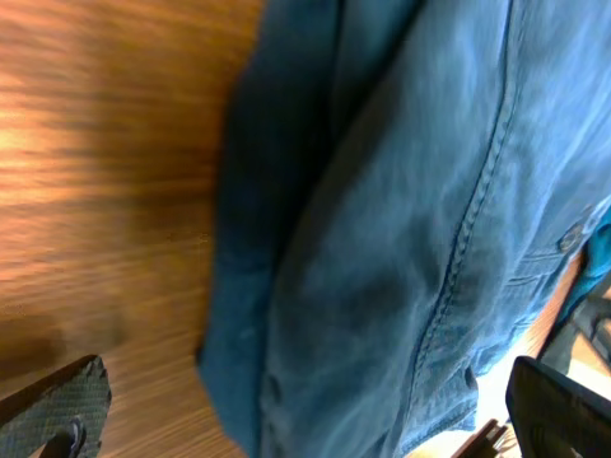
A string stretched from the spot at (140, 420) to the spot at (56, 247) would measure 6.4 centimetres.
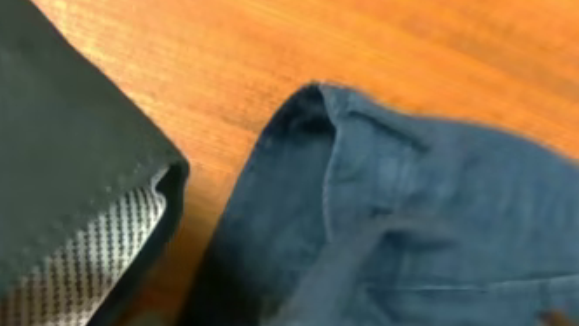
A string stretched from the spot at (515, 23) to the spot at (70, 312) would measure 24.4 centimetres.
